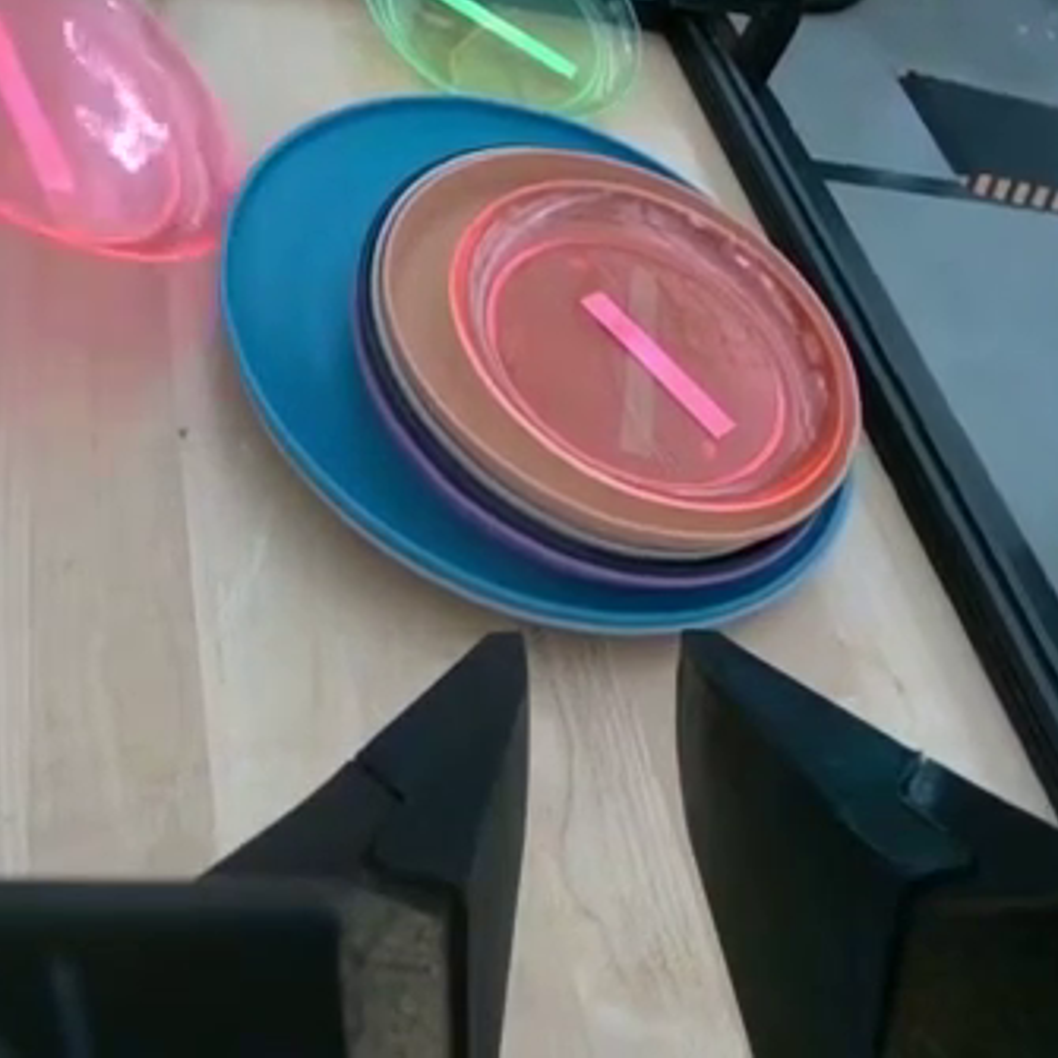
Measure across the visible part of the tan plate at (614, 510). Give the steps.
Actual span: about 18.4 cm
Edges: (402, 200), (821, 499)
Span in pixels = sqrt((821 - 402)^2 + (499 - 200)^2) = 515 px
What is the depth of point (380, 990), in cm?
4.0
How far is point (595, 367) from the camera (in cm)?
37.3
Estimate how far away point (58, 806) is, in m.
0.270
